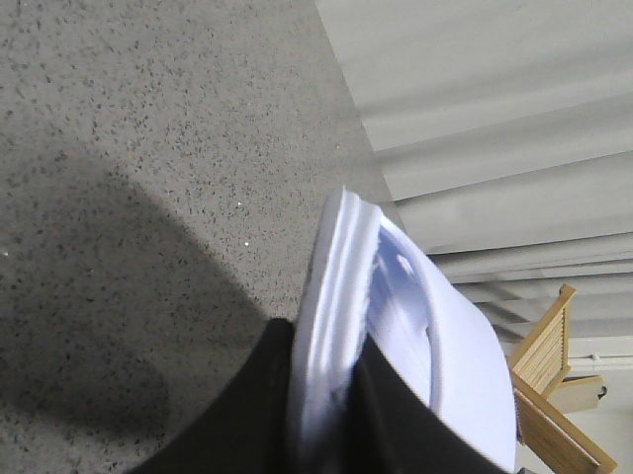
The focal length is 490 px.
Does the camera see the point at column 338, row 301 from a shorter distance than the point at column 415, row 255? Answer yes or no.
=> yes
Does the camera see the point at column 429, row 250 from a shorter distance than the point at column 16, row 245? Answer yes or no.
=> no
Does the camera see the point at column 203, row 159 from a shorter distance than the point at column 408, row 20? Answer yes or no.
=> yes
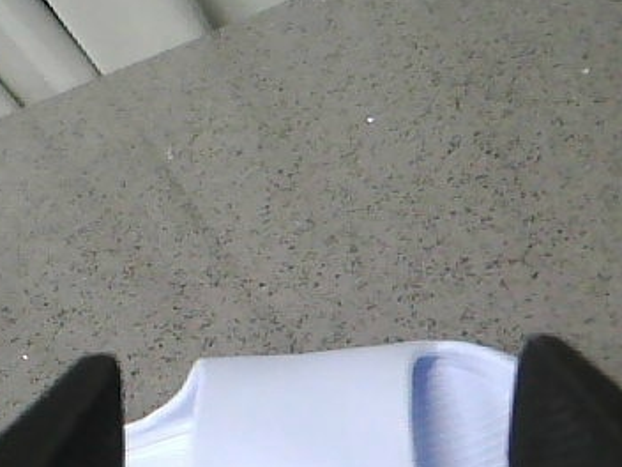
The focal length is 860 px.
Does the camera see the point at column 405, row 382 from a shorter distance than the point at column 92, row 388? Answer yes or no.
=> no
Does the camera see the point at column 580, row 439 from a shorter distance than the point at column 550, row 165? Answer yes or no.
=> yes
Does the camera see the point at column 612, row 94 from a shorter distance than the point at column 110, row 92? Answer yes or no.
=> yes
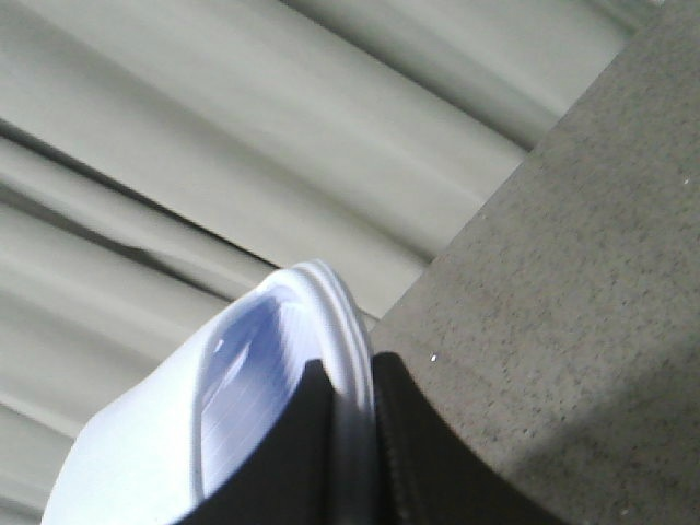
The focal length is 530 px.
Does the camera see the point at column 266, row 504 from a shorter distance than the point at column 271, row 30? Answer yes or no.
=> yes
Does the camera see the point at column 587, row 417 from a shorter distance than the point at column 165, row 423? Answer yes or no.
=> no
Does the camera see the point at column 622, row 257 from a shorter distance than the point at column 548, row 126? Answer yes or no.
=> yes
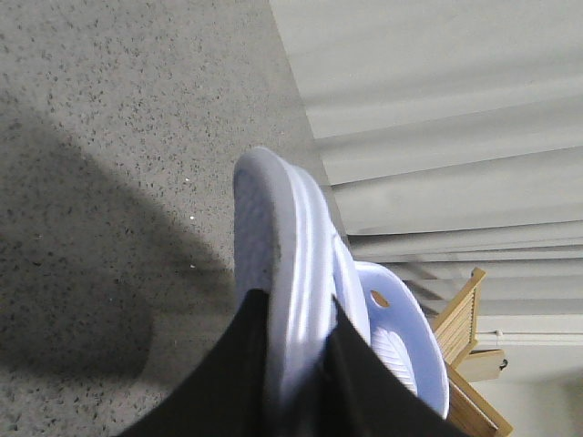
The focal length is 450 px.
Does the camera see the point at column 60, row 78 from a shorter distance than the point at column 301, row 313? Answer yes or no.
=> no
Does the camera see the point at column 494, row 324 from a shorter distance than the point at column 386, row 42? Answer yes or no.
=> no
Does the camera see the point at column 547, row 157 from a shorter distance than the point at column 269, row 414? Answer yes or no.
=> no
